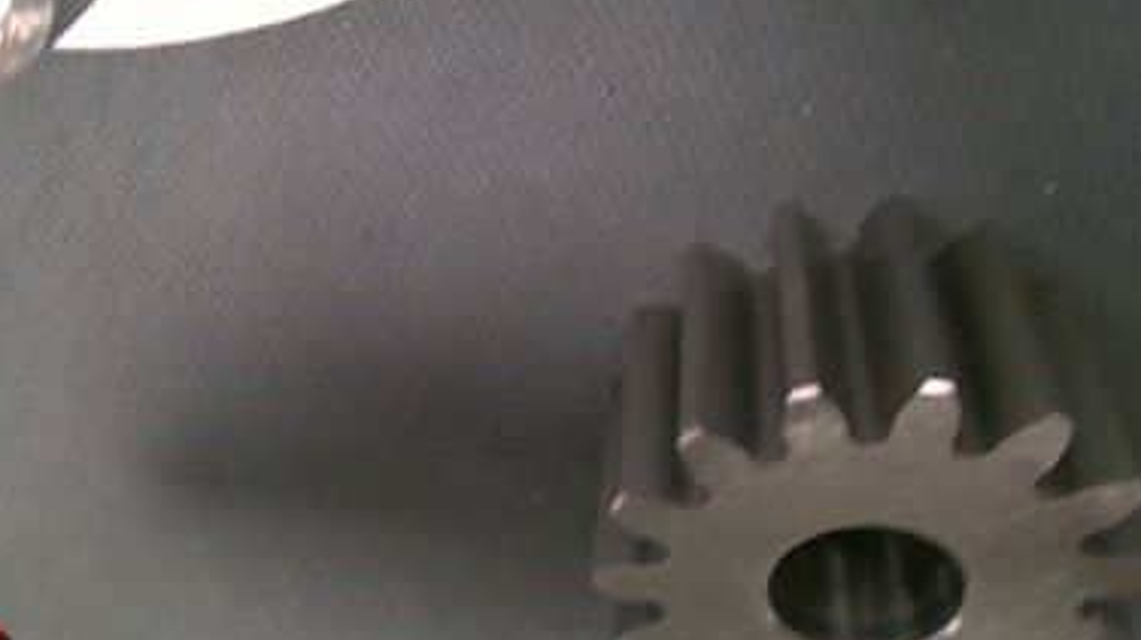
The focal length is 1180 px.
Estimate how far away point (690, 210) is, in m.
0.100
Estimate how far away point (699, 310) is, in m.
0.096
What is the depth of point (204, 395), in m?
0.122
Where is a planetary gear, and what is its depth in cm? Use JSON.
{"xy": [872, 477], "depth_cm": 8.4}
